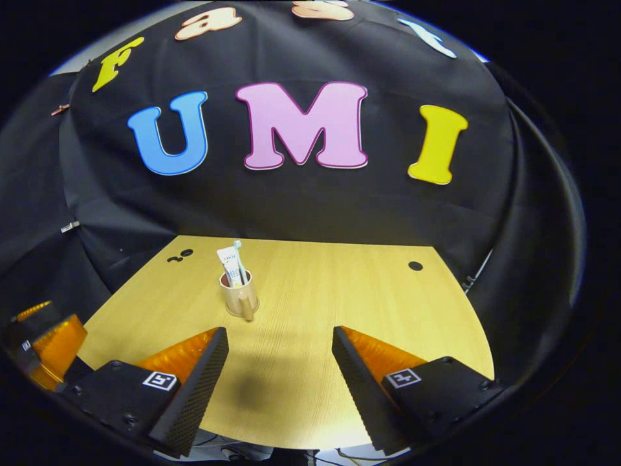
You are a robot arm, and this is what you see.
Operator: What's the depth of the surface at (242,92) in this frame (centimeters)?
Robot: About 43.7 centimeters from the camera.
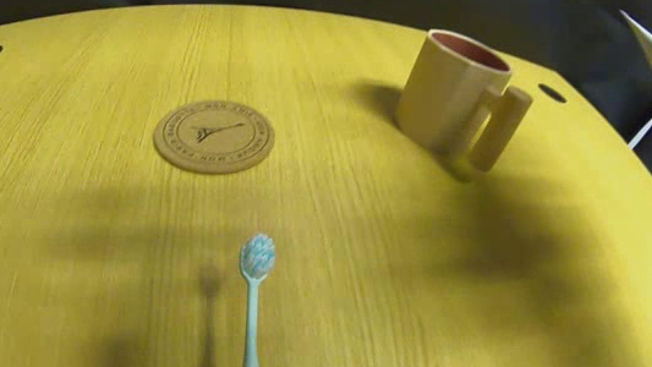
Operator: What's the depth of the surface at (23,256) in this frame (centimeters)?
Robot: About 17.2 centimeters from the camera.
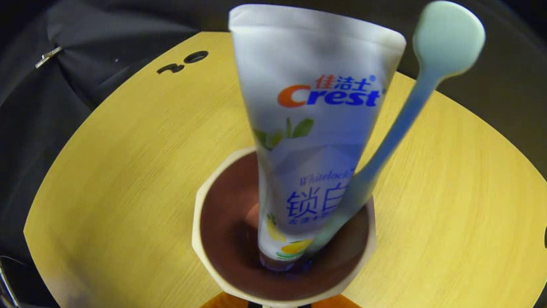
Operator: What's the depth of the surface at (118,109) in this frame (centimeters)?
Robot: About 36.3 centimeters from the camera.
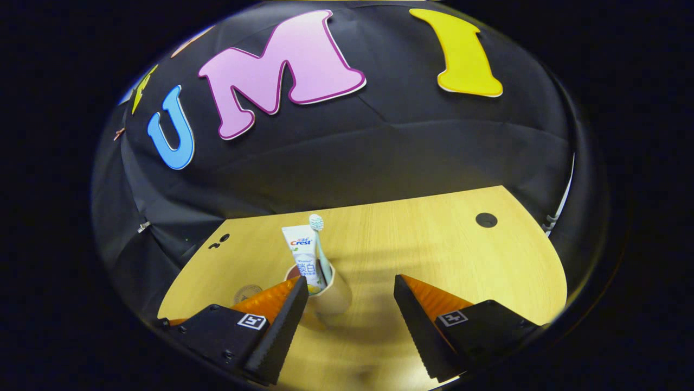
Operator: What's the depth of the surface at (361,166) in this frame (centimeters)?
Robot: About 39.0 centimeters from the camera.
